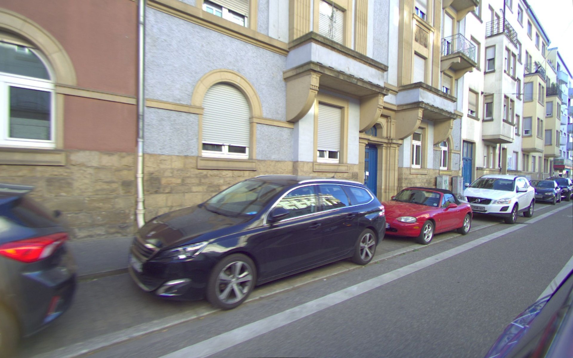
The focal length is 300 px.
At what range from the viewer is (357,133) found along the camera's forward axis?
10.9 metres

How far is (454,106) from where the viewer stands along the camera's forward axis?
569 inches

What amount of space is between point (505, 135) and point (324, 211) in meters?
21.6

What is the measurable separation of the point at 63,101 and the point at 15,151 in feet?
3.77

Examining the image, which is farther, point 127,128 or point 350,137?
point 350,137

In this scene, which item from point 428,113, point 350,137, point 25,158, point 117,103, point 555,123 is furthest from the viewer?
point 555,123

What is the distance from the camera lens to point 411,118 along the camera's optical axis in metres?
12.6

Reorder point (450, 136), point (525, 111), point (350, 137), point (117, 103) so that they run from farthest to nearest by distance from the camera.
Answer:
1. point (525, 111)
2. point (450, 136)
3. point (350, 137)
4. point (117, 103)

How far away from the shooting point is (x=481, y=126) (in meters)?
20.1

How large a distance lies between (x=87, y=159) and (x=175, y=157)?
1712 millimetres

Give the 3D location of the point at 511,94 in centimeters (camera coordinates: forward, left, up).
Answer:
(2078, -1608, 546)

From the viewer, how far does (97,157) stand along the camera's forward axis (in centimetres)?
588

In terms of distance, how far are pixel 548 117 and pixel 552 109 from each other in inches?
42.5

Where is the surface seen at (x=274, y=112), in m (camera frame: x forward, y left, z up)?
(8.70, 0.25, 1.79)

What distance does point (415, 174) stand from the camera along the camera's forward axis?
13745 mm

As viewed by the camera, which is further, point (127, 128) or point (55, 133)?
point (127, 128)

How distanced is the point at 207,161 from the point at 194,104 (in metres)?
1.35

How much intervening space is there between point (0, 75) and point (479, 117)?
23218 mm

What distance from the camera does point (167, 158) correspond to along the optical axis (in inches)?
265

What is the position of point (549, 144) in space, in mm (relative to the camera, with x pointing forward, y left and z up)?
(34387, -30966, 3491)

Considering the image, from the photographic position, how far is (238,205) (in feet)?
16.6

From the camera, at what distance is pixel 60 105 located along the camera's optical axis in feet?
18.1

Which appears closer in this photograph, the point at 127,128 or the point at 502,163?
the point at 127,128
